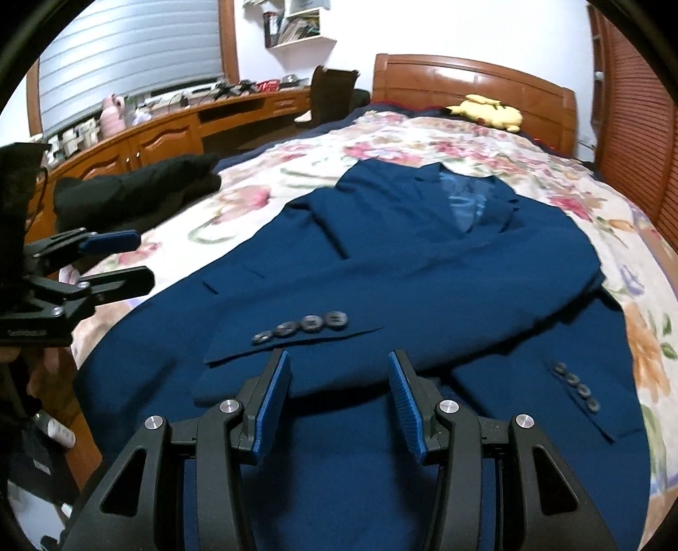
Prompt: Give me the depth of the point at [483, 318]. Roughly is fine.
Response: About 145 millimetres.

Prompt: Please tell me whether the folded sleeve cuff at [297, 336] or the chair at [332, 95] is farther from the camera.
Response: The chair.

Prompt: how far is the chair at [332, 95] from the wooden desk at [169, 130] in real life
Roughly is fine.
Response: About 818 millimetres.

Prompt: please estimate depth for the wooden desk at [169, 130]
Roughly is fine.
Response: About 868 millimetres.

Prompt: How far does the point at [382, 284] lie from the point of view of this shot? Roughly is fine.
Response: About 174 millimetres.

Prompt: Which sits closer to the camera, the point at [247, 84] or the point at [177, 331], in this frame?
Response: The point at [177, 331].

